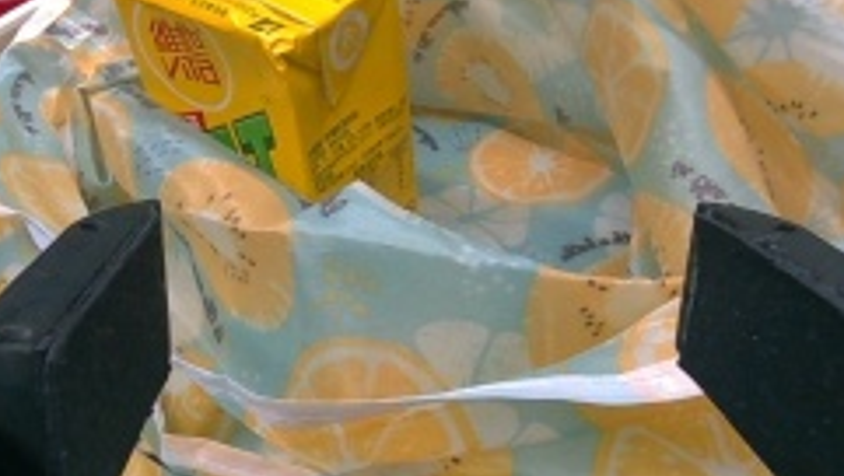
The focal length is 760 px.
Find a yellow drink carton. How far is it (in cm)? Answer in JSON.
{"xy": [264, 57], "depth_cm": 17.1}
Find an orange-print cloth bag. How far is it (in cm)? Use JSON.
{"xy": [667, 5], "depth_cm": 20.0}
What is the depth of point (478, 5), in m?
0.264
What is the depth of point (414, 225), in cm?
15.1
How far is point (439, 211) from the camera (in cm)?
27.4
